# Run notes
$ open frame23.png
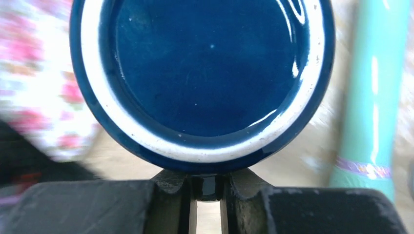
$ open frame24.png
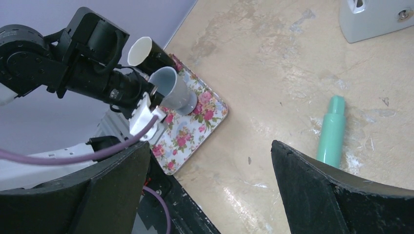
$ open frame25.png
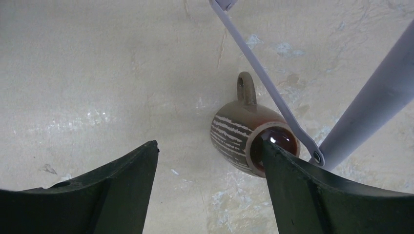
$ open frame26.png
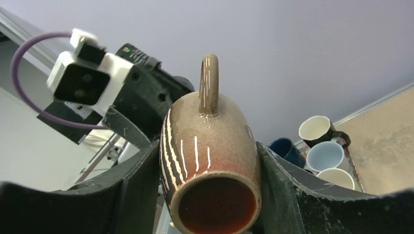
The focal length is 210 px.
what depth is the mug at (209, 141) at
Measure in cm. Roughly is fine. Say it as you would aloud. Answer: Eleven centimetres.
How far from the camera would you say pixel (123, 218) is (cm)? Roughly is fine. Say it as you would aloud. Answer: Eight centimetres.
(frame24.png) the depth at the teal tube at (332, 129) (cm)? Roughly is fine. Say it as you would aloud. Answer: Thirty-two centimetres.
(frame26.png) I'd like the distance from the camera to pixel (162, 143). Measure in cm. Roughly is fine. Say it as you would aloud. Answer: Twelve centimetres.
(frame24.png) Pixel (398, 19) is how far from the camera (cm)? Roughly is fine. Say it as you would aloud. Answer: Thirty-two centimetres.
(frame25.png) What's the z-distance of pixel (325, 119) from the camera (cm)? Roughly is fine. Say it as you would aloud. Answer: Twenty-four centimetres.
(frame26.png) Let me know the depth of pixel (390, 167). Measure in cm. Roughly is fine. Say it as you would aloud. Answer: Forty-seven centimetres.
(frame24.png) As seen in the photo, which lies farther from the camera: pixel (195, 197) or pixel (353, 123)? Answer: Pixel (195, 197).
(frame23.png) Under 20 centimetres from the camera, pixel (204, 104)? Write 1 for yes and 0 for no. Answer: 1
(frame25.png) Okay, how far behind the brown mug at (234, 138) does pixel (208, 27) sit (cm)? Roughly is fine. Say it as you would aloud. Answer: Six centimetres.
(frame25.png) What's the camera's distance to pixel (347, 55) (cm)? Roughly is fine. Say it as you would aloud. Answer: Twenty-four centimetres.
